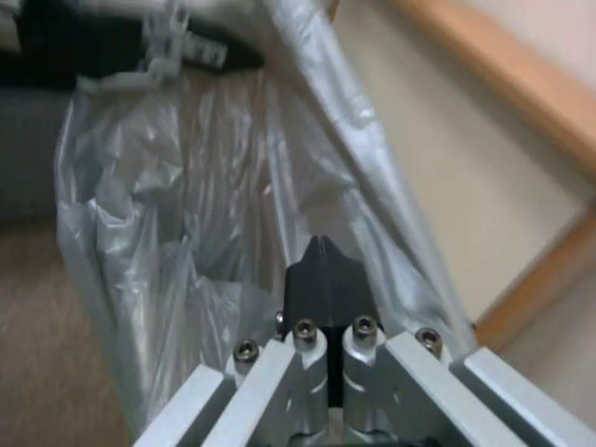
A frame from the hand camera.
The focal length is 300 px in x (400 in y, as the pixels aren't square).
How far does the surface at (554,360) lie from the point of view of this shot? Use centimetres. 52.6
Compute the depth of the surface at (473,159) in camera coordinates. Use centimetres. 30.0
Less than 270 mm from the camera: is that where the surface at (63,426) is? no
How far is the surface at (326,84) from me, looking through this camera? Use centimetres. 16.0
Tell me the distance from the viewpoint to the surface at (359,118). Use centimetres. 15.6
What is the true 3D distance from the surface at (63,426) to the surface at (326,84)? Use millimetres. 478
